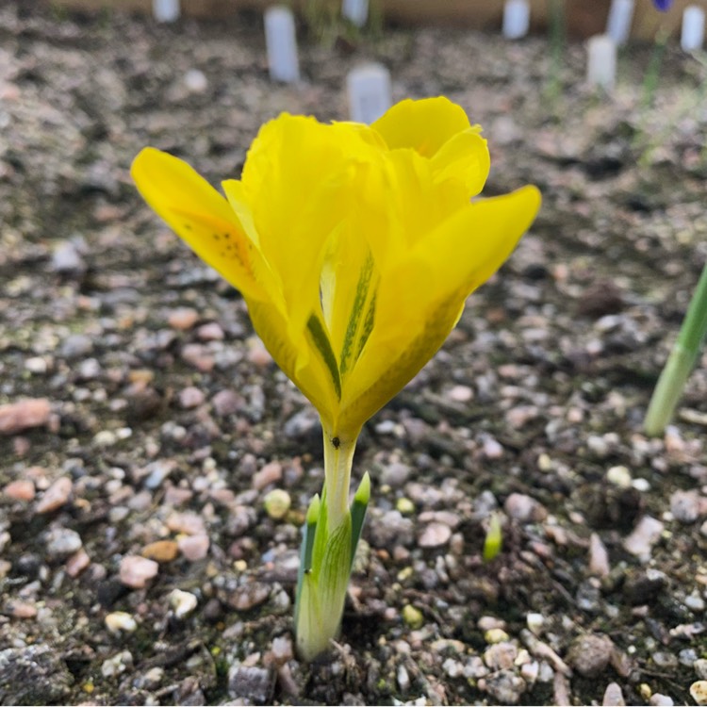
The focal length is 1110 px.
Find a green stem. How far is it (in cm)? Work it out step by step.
Location: (329, 550)
Opposite edges: (308, 660), (350, 437)
Size in pixels = sqrt((350 - 308)**2 + (660 - 437)**2) = 227 px
Actual size ~ 3.8 cm
Distance = focal length * actual size / size in pixels = 1110 * 3.8 / 227 = 18.6 cm
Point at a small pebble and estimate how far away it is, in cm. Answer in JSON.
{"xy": [590, 654], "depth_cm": 20.9}
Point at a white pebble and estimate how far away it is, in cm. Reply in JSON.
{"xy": [644, 537], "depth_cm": 24.0}
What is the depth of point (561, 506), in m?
0.25
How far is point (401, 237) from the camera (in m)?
0.15
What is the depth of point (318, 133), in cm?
14.7
